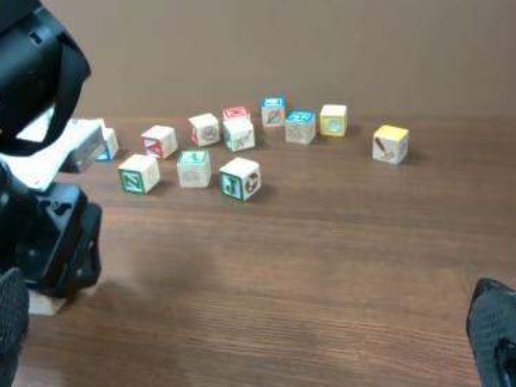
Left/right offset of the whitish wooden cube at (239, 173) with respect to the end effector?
left by 1.1 centimetres
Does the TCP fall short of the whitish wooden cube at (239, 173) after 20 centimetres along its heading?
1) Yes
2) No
1) Yes
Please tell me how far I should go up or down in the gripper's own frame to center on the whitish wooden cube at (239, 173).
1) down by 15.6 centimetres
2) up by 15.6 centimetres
1) down by 15.6 centimetres
